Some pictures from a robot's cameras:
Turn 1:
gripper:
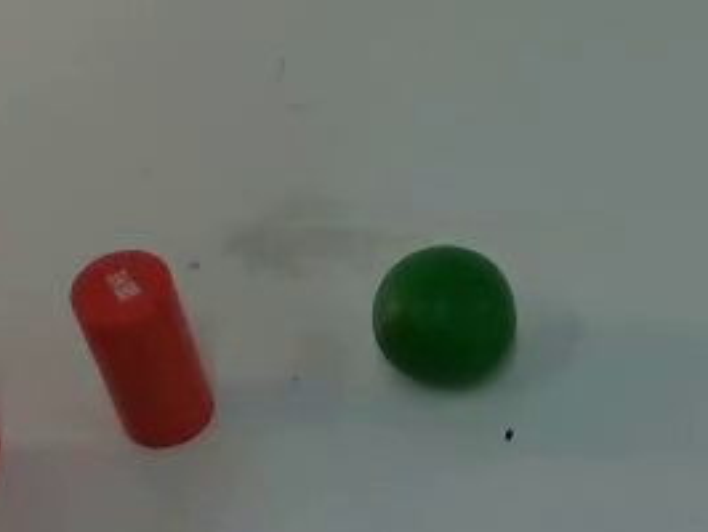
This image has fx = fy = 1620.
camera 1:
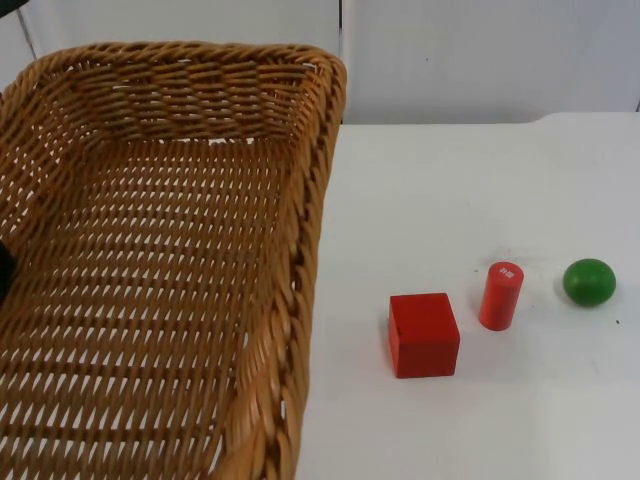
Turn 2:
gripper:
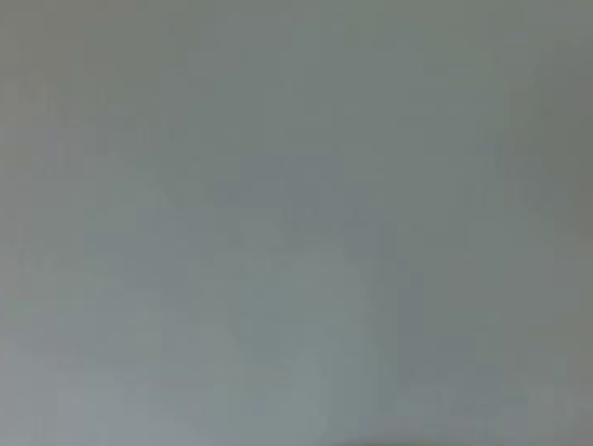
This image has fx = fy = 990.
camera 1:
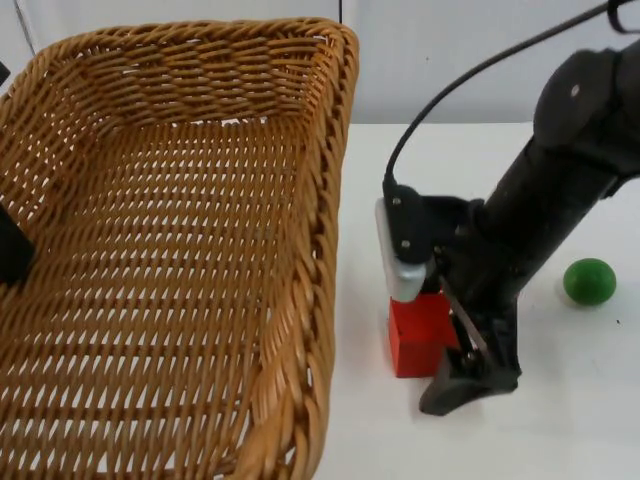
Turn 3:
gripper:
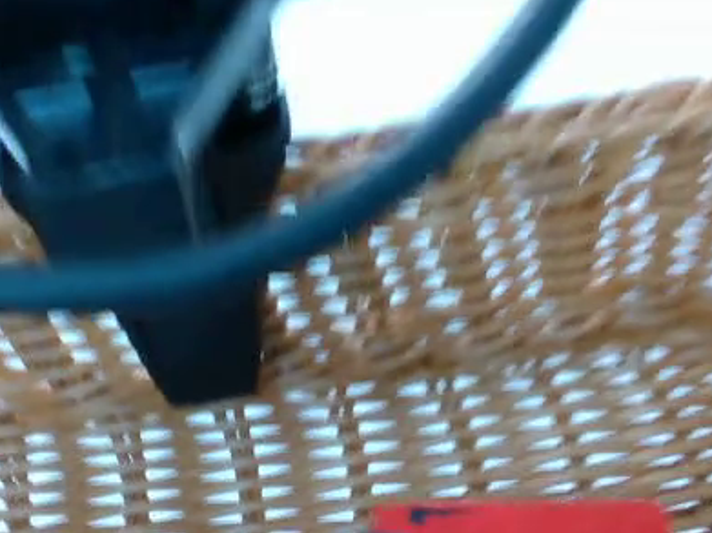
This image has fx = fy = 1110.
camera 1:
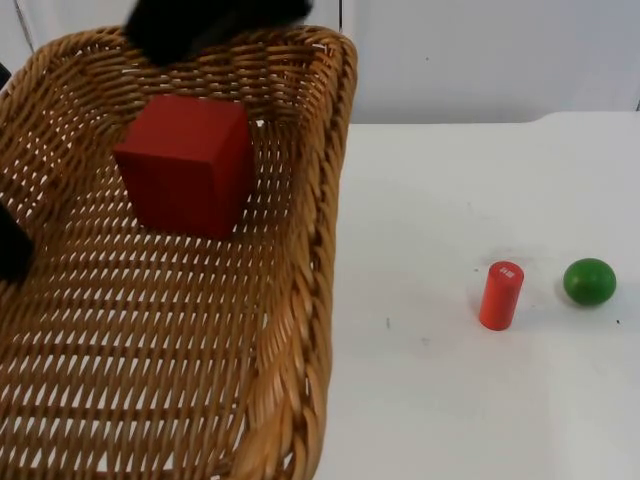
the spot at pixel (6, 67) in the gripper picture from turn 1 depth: 25.7 inches
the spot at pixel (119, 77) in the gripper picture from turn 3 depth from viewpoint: 7.6 inches
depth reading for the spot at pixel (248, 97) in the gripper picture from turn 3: 8.4 inches
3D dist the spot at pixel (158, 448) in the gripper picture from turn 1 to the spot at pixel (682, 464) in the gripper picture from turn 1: 6.4 inches
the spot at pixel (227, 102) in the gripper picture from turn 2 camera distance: 5.6 inches
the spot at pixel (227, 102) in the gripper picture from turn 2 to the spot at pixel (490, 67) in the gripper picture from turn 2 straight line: 1.5 inches
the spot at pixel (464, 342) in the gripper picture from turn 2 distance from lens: 5.3 inches
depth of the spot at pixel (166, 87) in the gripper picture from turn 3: 7.7 inches
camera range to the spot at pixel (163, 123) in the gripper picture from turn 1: 24.4 inches
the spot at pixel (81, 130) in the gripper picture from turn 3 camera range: 7.3 inches
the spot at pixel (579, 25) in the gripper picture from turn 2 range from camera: 5.5 inches
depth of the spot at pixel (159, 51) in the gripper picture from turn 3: 7.8 inches
